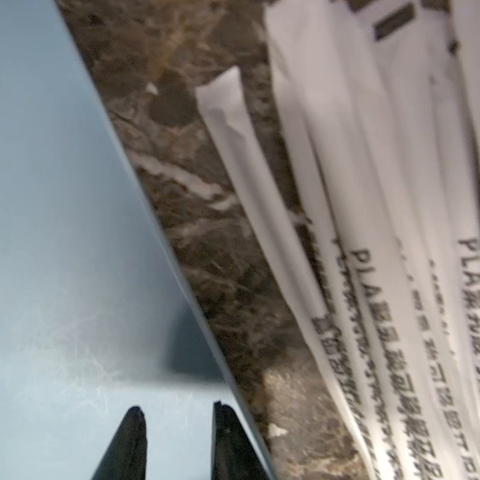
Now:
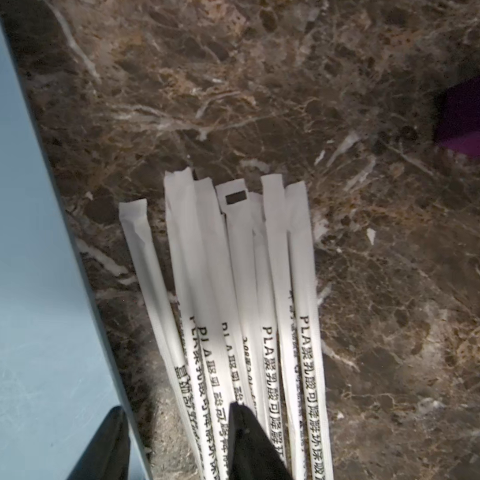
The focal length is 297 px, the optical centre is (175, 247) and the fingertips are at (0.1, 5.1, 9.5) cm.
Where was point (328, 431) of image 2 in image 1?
out of view
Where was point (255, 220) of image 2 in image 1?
[435, 56]
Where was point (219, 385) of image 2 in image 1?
[398, 339]
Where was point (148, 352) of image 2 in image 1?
[267, 301]
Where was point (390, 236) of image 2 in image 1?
out of view
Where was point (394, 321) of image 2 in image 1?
out of view
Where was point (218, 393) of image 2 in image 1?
[396, 352]
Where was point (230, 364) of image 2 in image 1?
[414, 304]
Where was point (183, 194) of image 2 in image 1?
[305, 23]
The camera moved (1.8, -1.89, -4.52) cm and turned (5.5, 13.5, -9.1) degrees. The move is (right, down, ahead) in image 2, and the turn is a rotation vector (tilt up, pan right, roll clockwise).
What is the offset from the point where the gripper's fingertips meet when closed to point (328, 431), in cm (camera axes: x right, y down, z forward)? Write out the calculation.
Same point in image 1: out of view, so can't triangulate
Depth ≈ 16.8 cm
Right of the camera ≈ 8.7 cm
Down from the camera ≈ 9.7 cm
From the fingertips = (right, down, depth) − fingertips = (8.7, 9.7, 16.8) − (0.1, 5.1, 9.5) = (8.6, 4.6, 7.3) cm
Would closing now pinch that exact spot? no
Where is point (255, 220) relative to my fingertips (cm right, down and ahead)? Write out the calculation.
Same point in image 1: (435, 56)
Lens distortion: small
Without the rotation = (435, 56) rotated by (-5.5, -13.5, 9.1) degrees = (342, 149)
Shift in x = 342 − 255 = 87 px
Pixels from centre = 342 − 175 = 167 px
Depth = (focal length × move right − pixels from centre × move ahead) ÷ shift = (297 × 1.8 − 167 × (-4.52)) ÷ 87 = (534.6 − (-754.84)) ÷ 87 = 1289.44 ÷ 87 = 14.8 cm
Right of the camera = (x − centre x) × depth ÷ focal length = (255 − 175) × 14.8 ÷ 297 = 4.0 cm
Down from the camera = (y − centre y) × depth ÷ focal length = (220 − 247) × 14.8 ÷ 297 = -1.3 cm
From the fingertips = (right, down, depth) − fingertips = (4.0, -1.3, 14.8) − (0.1, 5.1, 9.5) = (3.9, -6.4, 5.3) cm
Would closing now pinch that exact spot? no
